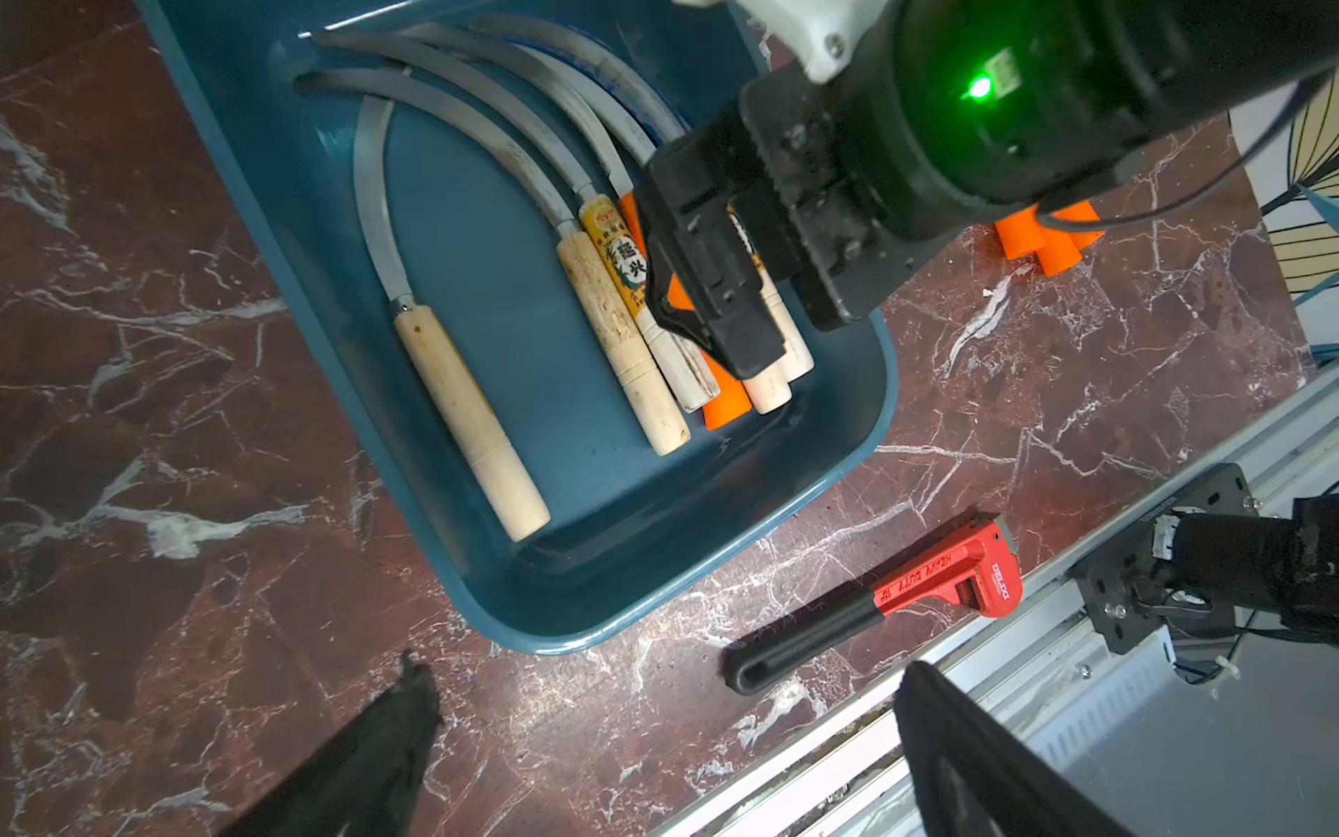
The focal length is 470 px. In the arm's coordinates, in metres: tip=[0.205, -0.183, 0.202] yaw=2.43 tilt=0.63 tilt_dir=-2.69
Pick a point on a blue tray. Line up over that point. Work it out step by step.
Blue tray: pixel (579, 630)
Where the gripper would land: (580, 547)
Offset right in the image ≈ -0.006 m
Offset up in the image ≈ -0.025 m
Image right, in the arm's axes = (cos(yaw), sin(yaw)) = (cos(2.43), sin(2.43)) = (-0.757, 0.653)
Image up, in the arm's axes = (-sin(yaw), cos(yaw)) = (-0.653, -0.757)
Move = offset right * image right + offset up * image up = -0.006 * (-0.757, 0.653) + (-0.025) * (-0.653, -0.757) = (0.021, 0.015) m
New position = tip + move = (0.205, -0.183) + (0.021, 0.015) = (0.226, -0.168) m
Distance to move = sqrt(0.021^2 + 0.015^2) = 0.026 m
Lined up before moving (within 0.02 m)? 0.026 >= 0.02, so no
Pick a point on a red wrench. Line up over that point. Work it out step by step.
Red wrench: pixel (942, 579)
Where the gripper would land: (580, 547)
Offset right in the image ≈ 0.240 m
Offset up in the image ≈ -0.030 m
Image right, in the arm's axes = (cos(yaw), sin(yaw)) = (cos(2.43), sin(2.43)) = (-0.757, 0.653)
Image up, in the arm's axes = (-sin(yaw), cos(yaw)) = (-0.653, -0.757)
Move = offset right * image right + offset up * image up = 0.240 * (-0.757, 0.653) + (-0.030) * (-0.653, -0.757) = (-0.162, 0.179) m
New position = tip + move = (0.205, -0.183) + (-0.162, 0.179) = (0.043, -0.004) m
Distance to move = sqrt((-0.162)^2 + 0.179^2) = 0.241 m
Lined up before moving (within 0.02 m)? 0.241 >= 0.02, so no
